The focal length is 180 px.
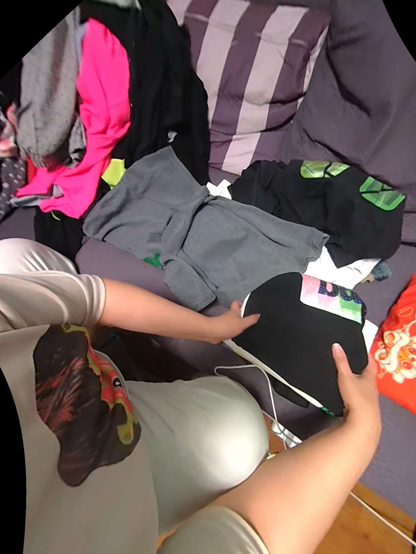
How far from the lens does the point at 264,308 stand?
0.42 metres

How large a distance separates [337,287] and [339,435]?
11.07 inches

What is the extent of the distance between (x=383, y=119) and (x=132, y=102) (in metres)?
0.64

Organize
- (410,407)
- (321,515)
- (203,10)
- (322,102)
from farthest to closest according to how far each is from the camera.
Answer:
(203,10) → (322,102) → (410,407) → (321,515)

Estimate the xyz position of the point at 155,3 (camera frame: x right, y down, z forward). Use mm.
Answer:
(-134, -698, 470)

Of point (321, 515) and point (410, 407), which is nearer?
point (321, 515)

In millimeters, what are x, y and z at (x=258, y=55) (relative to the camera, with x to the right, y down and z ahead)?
(145, -630, 524)

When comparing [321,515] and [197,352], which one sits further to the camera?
[197,352]

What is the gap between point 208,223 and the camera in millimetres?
592

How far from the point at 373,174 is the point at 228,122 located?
46.7 cm

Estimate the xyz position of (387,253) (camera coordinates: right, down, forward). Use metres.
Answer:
(0.460, -0.060, 0.472)

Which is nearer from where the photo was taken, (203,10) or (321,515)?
(321,515)

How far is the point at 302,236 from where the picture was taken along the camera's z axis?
1.819 feet

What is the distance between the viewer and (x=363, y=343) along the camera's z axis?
37.8 centimetres

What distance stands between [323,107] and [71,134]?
0.72m

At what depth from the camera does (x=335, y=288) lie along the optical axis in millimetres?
428

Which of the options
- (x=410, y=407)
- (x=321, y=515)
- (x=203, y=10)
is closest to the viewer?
(x=321, y=515)

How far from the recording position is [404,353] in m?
0.41

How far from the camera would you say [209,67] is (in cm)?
54.5

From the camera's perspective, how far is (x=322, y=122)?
50.9cm

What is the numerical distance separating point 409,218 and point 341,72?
0.41m

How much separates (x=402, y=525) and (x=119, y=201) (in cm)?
146.3

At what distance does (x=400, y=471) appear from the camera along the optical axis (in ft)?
1.27
